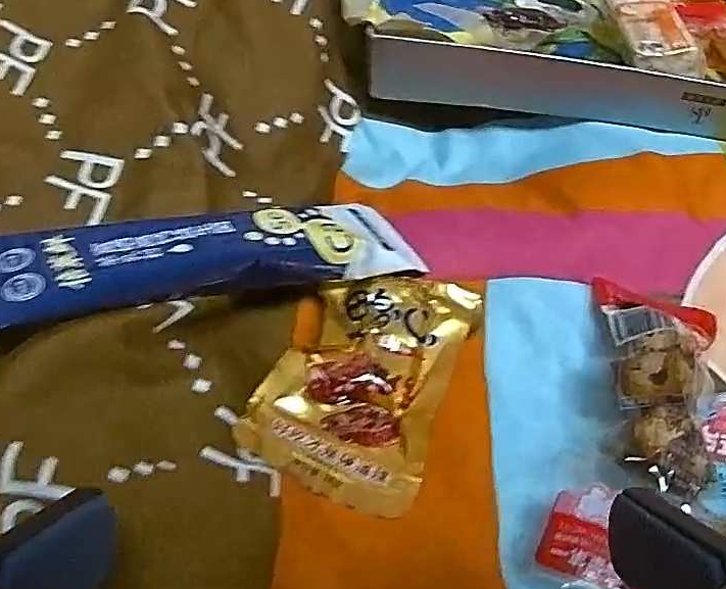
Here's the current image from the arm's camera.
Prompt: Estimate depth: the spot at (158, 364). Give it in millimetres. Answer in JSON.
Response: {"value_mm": 236}

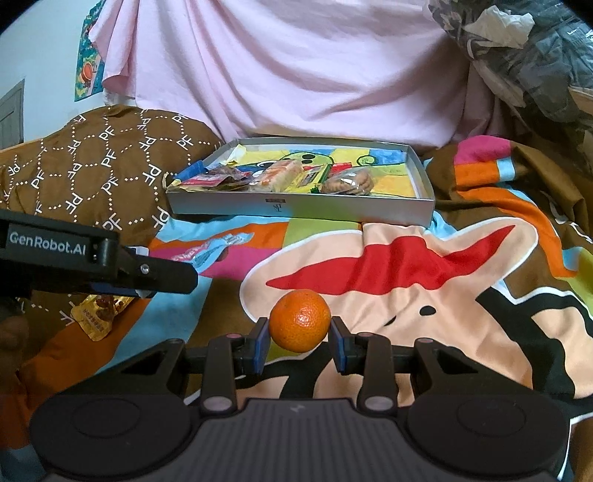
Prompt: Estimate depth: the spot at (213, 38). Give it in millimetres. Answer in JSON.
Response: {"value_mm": 444}

